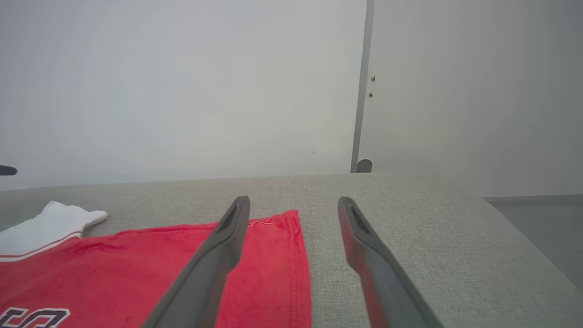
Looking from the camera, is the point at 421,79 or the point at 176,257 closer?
the point at 176,257

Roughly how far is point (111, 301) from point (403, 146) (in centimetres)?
63.3

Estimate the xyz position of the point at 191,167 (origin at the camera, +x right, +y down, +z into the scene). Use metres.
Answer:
(-0.256, 0.011, 0.577)

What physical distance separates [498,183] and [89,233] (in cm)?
96.4

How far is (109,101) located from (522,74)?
0.961 metres

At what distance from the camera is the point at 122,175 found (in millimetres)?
576

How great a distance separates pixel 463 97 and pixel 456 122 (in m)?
0.065

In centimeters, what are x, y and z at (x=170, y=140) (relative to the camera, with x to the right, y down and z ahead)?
(-29.3, -5.8, 54.1)

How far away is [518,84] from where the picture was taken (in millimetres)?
512

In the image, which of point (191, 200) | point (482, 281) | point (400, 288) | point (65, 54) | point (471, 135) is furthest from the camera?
point (471, 135)

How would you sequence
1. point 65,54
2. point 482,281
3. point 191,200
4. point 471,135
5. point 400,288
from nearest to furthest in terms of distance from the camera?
point 400,288
point 482,281
point 191,200
point 65,54
point 471,135

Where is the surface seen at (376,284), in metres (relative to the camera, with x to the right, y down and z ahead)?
(0.025, 0.035, 0.064)

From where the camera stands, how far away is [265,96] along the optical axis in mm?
504

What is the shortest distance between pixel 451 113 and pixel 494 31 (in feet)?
0.617

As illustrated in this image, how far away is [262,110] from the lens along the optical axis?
1.699ft

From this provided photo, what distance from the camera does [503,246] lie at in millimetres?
249

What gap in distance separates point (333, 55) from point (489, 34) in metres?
0.347

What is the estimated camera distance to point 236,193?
353 mm

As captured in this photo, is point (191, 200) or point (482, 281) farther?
point (191, 200)

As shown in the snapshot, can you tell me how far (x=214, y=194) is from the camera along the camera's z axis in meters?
0.354

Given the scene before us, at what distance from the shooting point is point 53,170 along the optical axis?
1.852 feet

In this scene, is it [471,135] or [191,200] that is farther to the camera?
[471,135]

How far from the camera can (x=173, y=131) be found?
53.2 cm
